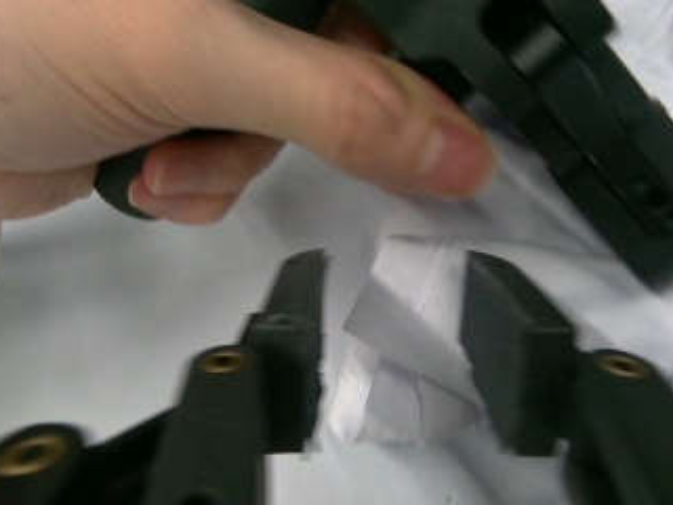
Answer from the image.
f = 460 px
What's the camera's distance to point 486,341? The camera is 96 mm from point 486,341.
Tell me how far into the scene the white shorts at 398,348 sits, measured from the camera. About 119 mm.
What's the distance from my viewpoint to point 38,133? Depth: 73 mm.
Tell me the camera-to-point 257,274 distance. I'd say 164 mm.
